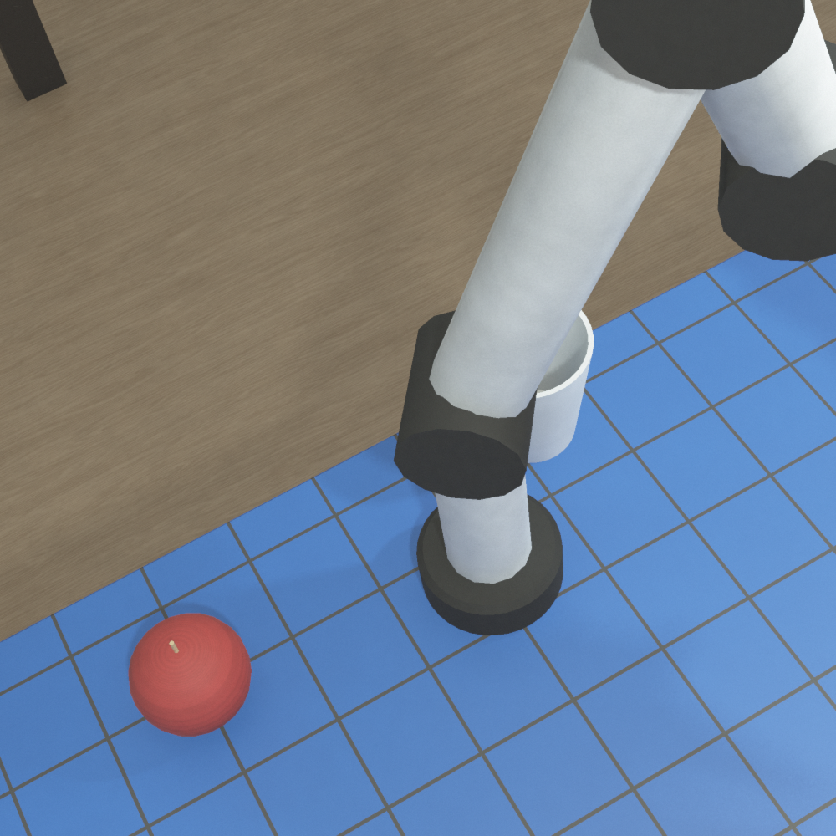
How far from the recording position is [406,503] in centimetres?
87.5

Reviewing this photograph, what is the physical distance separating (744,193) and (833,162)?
38 millimetres

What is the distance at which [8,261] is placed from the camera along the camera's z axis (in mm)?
2055

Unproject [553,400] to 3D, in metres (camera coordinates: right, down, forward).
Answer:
(0.077, -0.010, 0.811)

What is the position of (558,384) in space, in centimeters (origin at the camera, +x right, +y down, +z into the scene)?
(8.7, -2.1, 89.2)

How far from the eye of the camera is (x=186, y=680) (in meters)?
0.76

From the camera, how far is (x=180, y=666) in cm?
76.3

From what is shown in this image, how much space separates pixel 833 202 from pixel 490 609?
314 mm

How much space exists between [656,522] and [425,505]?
5.48 inches

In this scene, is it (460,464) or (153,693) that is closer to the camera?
(460,464)

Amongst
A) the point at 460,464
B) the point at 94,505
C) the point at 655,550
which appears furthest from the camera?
the point at 94,505

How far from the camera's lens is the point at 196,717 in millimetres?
766

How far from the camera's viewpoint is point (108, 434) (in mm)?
1867

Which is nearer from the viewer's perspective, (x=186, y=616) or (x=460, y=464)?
(x=460, y=464)

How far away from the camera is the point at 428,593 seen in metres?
0.82

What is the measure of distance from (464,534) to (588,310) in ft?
3.85

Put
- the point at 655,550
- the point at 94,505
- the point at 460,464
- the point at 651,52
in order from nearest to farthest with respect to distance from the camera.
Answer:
the point at 651,52 → the point at 460,464 → the point at 655,550 → the point at 94,505

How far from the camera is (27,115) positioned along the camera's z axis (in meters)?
2.22

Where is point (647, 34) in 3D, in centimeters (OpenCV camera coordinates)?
(7.1, -11.9, 44.2)

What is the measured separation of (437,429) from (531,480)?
0.23 meters

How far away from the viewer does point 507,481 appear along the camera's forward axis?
682 millimetres

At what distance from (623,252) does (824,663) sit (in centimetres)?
120.8
